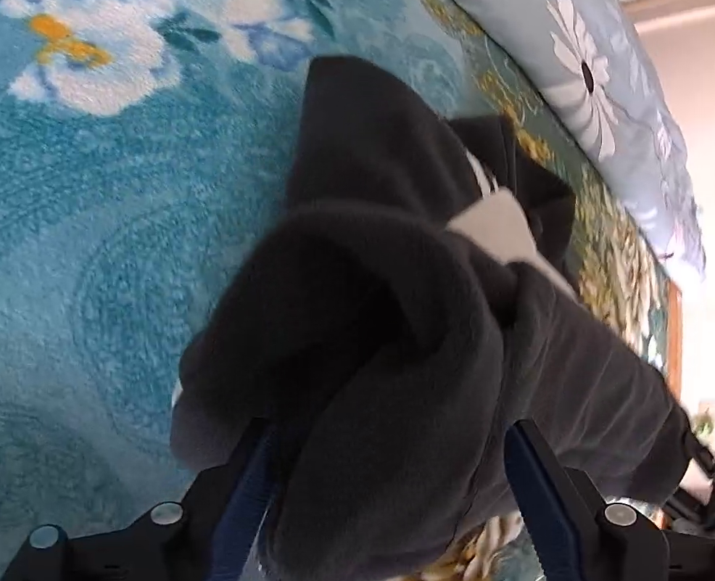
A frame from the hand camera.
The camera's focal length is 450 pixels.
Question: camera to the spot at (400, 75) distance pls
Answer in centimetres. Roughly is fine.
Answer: ~27 cm

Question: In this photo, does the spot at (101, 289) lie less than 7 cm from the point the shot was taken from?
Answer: no

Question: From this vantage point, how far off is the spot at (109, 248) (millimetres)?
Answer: ~150 mm

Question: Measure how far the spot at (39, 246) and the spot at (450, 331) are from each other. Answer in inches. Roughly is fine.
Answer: ~6 in

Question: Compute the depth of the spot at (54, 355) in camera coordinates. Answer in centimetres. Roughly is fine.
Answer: ~13 cm

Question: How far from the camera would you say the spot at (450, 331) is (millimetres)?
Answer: ~112 mm

